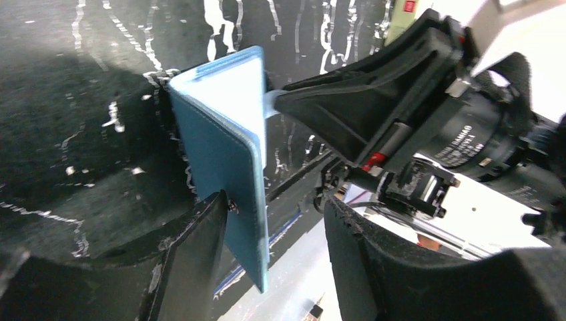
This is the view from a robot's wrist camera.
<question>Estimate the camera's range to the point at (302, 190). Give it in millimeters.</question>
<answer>The camera is 379 mm from the point at (302, 190).</answer>
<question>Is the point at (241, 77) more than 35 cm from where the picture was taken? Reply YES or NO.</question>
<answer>NO</answer>
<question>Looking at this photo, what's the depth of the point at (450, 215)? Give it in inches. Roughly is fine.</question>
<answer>About 16 in from the camera.</answer>
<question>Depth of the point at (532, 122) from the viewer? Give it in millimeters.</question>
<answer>Looks like 173 mm.</answer>
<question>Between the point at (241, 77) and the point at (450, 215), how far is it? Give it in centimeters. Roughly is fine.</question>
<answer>It comes to 37 cm.</answer>
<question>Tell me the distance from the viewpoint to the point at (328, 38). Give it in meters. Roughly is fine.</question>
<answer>About 0.28 m from the camera.</answer>
